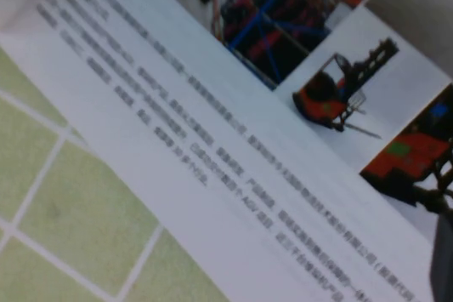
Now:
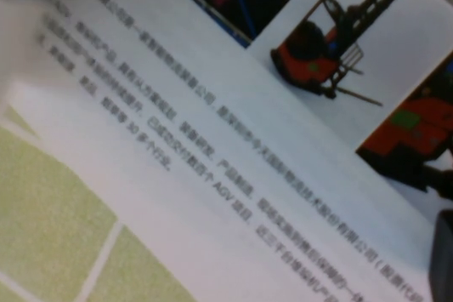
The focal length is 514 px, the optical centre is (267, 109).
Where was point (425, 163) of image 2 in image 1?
[414, 184]
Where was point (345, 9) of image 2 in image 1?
[352, 64]
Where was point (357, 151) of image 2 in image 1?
[360, 173]
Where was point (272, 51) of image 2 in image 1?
[293, 94]
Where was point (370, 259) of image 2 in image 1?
[370, 262]
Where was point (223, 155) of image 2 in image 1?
[251, 174]
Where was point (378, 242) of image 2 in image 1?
[377, 249]
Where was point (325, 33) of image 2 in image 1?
[336, 81]
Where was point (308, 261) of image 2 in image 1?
[319, 263]
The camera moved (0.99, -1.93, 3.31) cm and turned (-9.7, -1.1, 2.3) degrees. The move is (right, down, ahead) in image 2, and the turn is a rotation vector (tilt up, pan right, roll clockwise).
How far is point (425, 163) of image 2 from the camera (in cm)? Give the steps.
In image 1: (414, 184)
Lens distortion: small
Without the rotation = (414, 184) rotated by (9.7, 1.1, -2.3) degrees = (424, 91)
Parallax in y = 91 - 163 = -72 px
Pixels from centre = 91 - 109 = -18 px
Depth = (focal length * move down - pixels from centre * move ahead) / parallax = (514 * (-1.93) - (-18) * 3.31) / (-72) = (-992.02 - (-59.58)) / (-72) = -932.44 / (-72) = 13.0 cm
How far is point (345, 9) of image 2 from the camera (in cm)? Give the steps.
In image 1: (352, 64)
Lens distortion: small
Without the rotation = (352, 64) rotated by (9.7, 1.1, -2.3) degrees = (361, -30)
Parallax in y = -30 - 9 = -39 px
Pixels from centre = -30 - 109 = -139 px
Depth = (focal length * move down - pixels from centre * move ahead) / parallax = (514 * (-1.93) - (-139) * 3.31) / (-39) = (-992.02 - (-460.09)) / (-39) = -531.93 / (-39) = 13.6 cm
